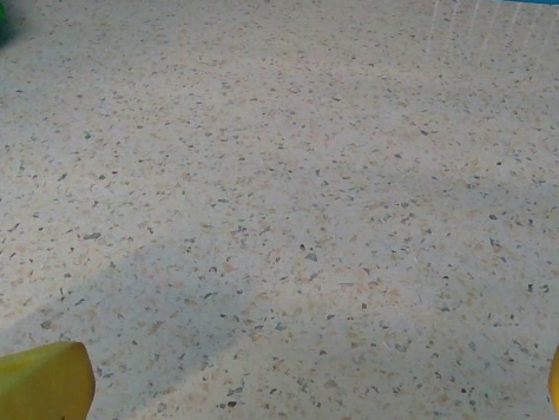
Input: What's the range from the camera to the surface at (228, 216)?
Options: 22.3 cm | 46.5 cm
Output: 22.3 cm
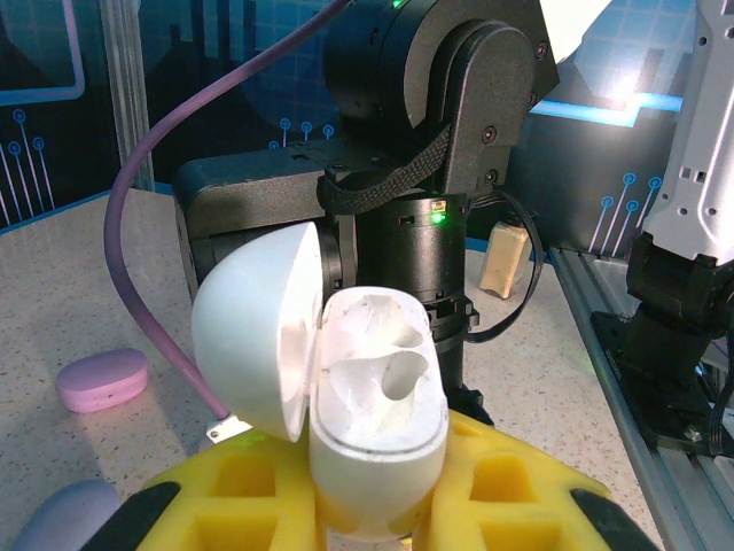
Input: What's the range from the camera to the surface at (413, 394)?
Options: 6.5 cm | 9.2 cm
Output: 6.5 cm
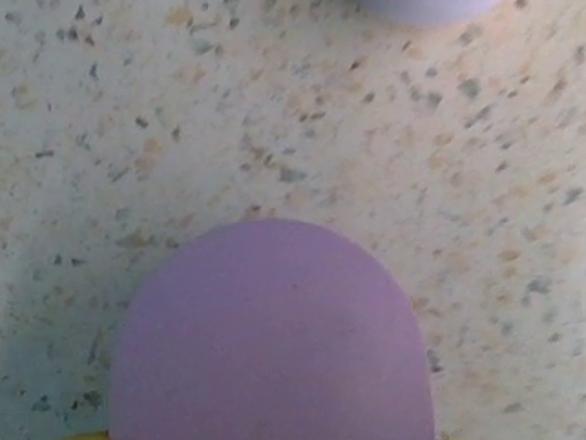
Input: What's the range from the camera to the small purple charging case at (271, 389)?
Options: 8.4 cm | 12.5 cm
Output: 8.4 cm
